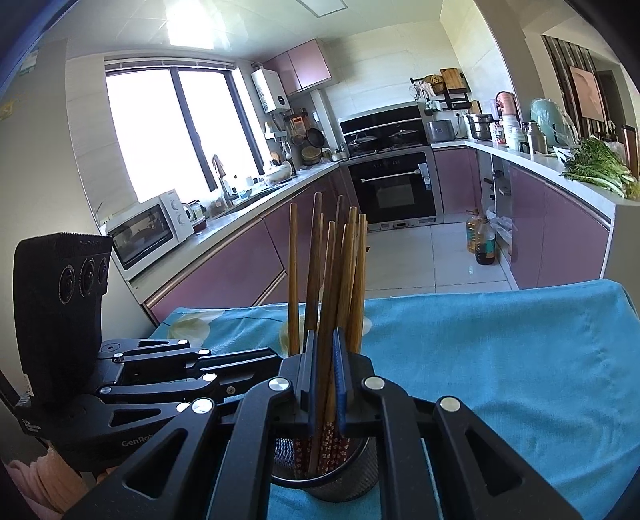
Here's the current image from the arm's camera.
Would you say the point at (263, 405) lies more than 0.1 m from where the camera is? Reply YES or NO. NO
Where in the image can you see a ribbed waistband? I don't see the ribbed waistband anywhere in the frame.
